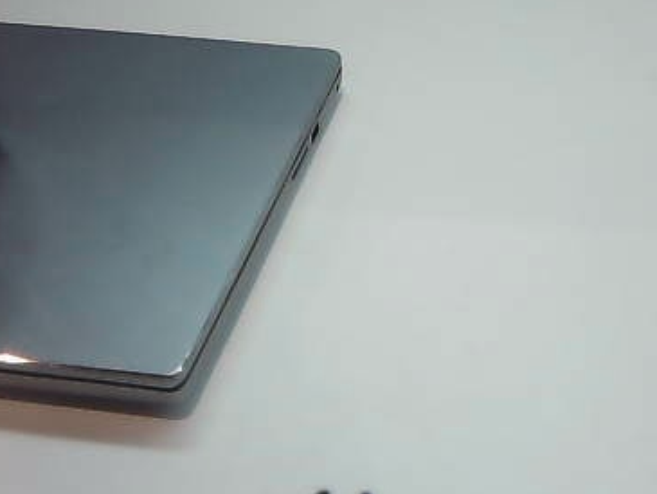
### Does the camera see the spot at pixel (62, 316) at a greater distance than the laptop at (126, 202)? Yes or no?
No.

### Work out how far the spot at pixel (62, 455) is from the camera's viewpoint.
26.2 centimeters.

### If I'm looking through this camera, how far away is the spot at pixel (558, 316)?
29.3 centimeters.

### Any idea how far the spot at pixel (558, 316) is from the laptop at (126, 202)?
17.1 centimeters.

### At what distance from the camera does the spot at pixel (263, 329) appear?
29.8 centimeters.

